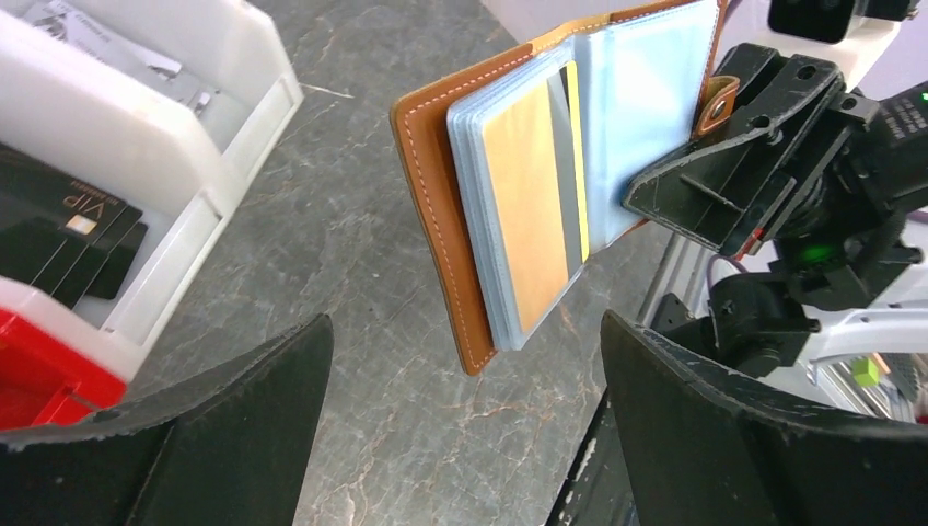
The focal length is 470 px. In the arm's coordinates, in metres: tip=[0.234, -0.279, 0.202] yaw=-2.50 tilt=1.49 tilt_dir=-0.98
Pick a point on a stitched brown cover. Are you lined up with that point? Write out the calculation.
Stitched brown cover: pixel (420, 110)
Where the gripper would land if lowered straight down: (307, 449)
Gap right in the picture ≈ -0.036 m, ignoring height (the point only appears right of the landing spot because of the viewpoint)
Gap up in the picture ≈ 0.037 m
Picture right, in the arm's axes = (cos(yaw), sin(yaw)) = (cos(-2.50), sin(-2.50)) = (-0.801, -0.598)
Picture up, in the arm's axes = (-sin(yaw), cos(yaw)) = (0.598, -0.801)
Move = gap right × picture right + gap up × picture up = -0.036 × (-0.801, -0.598) + 0.037 × (0.598, -0.801) = (0.051, -0.008) m
Target = tip + move = (0.234, -0.279) + (0.051, -0.008) = (0.285, -0.287) m
Length of the move = √(0.051² + (-0.008)²) = 0.052 m
Lined up (within 0.02 m)? 0.052 ≥ 0.02, so no
